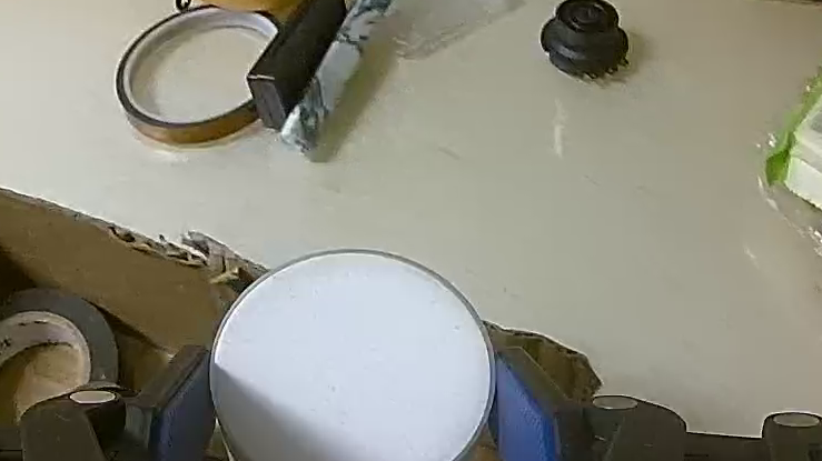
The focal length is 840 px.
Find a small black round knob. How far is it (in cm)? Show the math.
Location: (583, 39)
Opposite edges: (547, 54), (619, 22)
Size in the image = sqrt((619 - 547)^2 + (54 - 22)^2) = 79 px
True size: about 3.6 cm
Depth = focal length * true size / size in the image = 840 * 3.6 / 79 = 38.3 cm
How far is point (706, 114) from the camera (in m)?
0.347
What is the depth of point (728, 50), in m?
0.372
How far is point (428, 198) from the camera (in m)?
0.337
